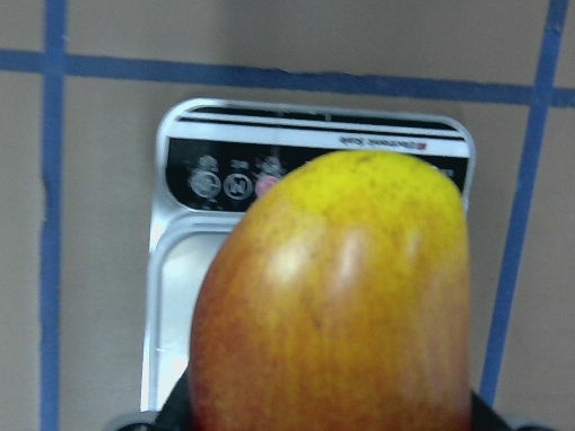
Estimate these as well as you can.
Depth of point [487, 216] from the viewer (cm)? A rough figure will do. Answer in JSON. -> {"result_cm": 31}
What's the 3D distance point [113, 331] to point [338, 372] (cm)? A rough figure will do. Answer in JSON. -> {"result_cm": 22}
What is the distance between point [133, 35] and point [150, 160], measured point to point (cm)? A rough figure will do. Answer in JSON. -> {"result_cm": 6}
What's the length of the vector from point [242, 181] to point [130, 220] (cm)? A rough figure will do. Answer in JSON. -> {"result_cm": 7}
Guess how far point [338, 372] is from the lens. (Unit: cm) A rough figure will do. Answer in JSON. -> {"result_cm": 11}
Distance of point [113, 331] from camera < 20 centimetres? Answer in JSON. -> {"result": false}
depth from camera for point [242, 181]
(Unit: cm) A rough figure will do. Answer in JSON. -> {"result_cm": 27}
